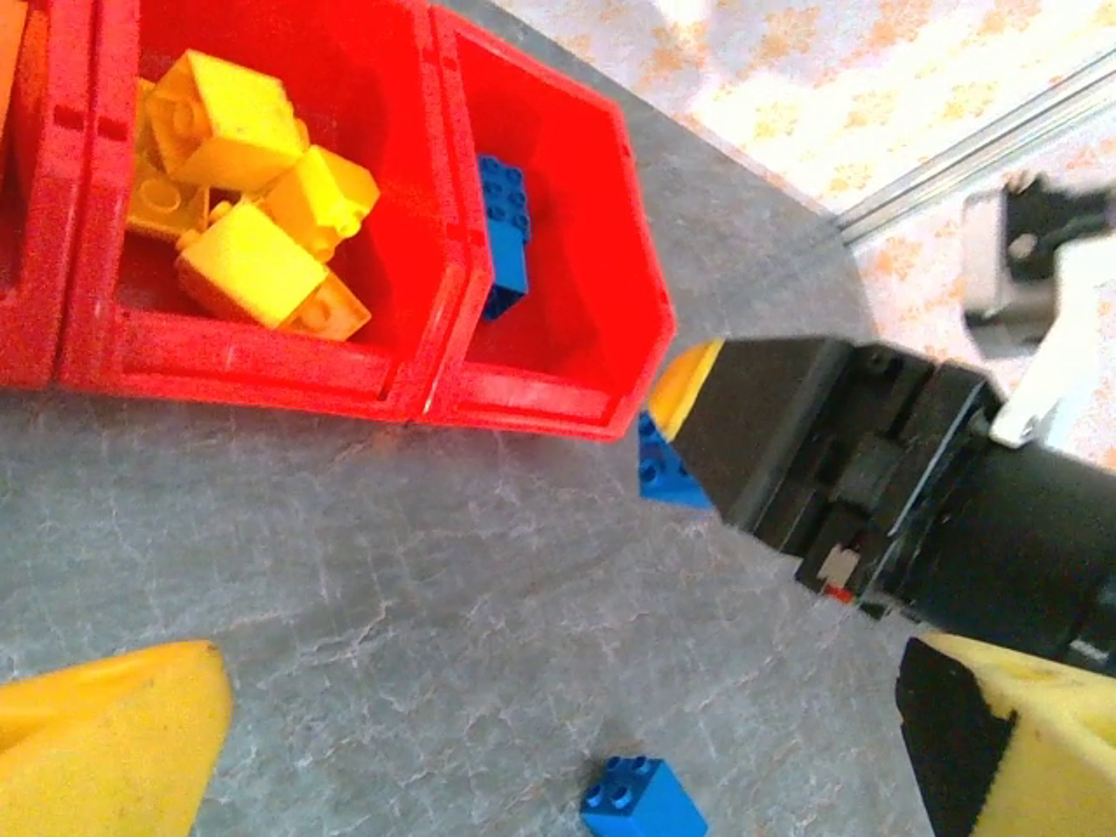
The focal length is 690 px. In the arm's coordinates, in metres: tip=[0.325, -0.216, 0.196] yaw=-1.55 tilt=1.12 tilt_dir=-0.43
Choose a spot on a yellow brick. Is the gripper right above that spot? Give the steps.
Yellow brick: at (222, 117)
Going straight down, the gripper lands at: (182, 738)
Error right in the image ~ -0.049 m, after correcting for the viewing angle (in raw pixels, the point is right of the landing spot)
Error up in the image ~ 0.188 m
Image right, in the arm's axes = (cos(yaw), sin(yaw)) = (cos(-1.55), sin(-1.55)) = (0.021, -1.000)
Image up, in the arm's axes = (-sin(yaw), cos(yaw)) = (1.000, 0.021)
Move = error right * image right + error up * image up = -0.049 * (0.021, -1.000) + 0.188 * (1.000, 0.021) = (0.187, 0.053) m
Goal = tip + move = (0.325, -0.216) + (0.187, 0.053) = (0.512, -0.163) m
Length of the move = sqrt(0.187**2 + 0.053**2) = 0.194 m
Lined up (within 0.02 m)? 0.194 >= 0.02, so no
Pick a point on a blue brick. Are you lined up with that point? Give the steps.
Blue brick: at (637, 801)
Going straight down, the gripper lands at: (182, 738)
Error right in the image ~ 0.170 m
Error up in the image ~ -0.020 m
Image right, in the arm's axes = (cos(yaw), sin(yaw)) = (cos(-1.55), sin(-1.55)) = (0.021, -1.000)
Image up, in the arm's axes = (-sin(yaw), cos(yaw)) = (1.000, 0.021)
Move = error right * image right + error up * image up = 0.170 * (0.021, -1.000) + (-0.020) * (1.000, 0.021) = (-0.016, -0.170) m
Goal = tip + move = (0.325, -0.216) + (-0.016, -0.170) = (0.309, -0.386) m
Length of the move = sqrt((-0.016)**2 + (-0.170)**2) = 0.171 m
Lined up (within 0.02 m)? 0.171 >= 0.02, so no
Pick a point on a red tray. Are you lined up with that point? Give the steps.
Red tray: at (354, 61)
Going straight down, the gripper lands at: (182, 738)
Error right in the image ~ -0.005 m, after correcting for the viewing angle (in raw pixels, the point is right of the landing spot)
Error up in the image ~ 0.275 m
Image right, in the arm's axes = (cos(yaw), sin(yaw)) = (cos(-1.55), sin(-1.55)) = (0.021, -1.000)
Image up, in the arm's axes = (-sin(yaw), cos(yaw)) = (1.000, 0.021)
Move = error right * image right + error up * image up = -0.005 * (0.021, -1.000) + 0.275 * (1.000, 0.021) = (0.275, 0.011) m
Goal = tip + move = (0.325, -0.216) + (0.275, 0.011) = (0.600, -0.205) m
Length of the move = sqrt(0.275**2 + 0.011**2) = 0.275 m
Lined up (within 0.02 m)? 0.275 >= 0.02, so no
